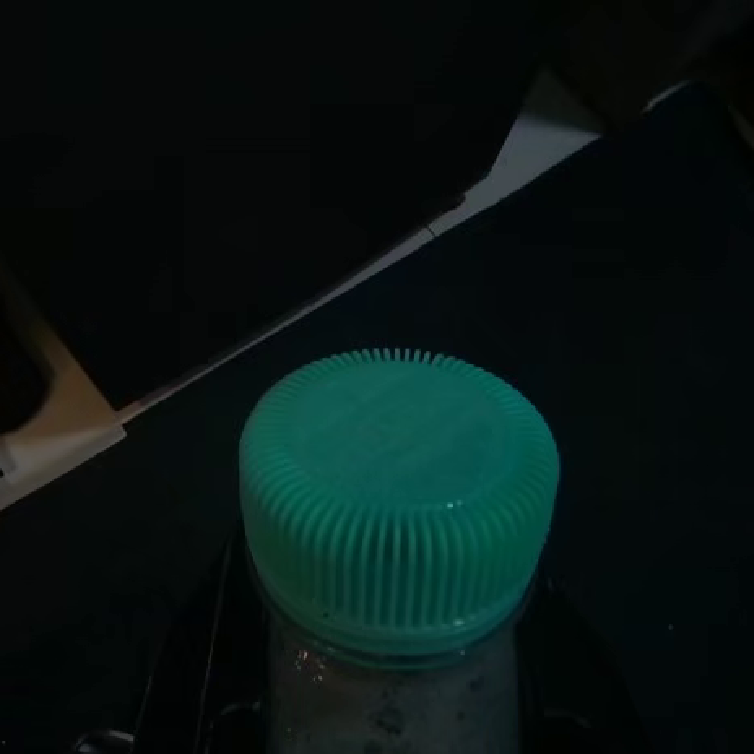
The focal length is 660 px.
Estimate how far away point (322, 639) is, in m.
0.066
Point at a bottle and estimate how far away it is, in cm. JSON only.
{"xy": [395, 502], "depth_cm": 6.1}
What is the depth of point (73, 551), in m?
0.525
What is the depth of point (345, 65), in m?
0.346
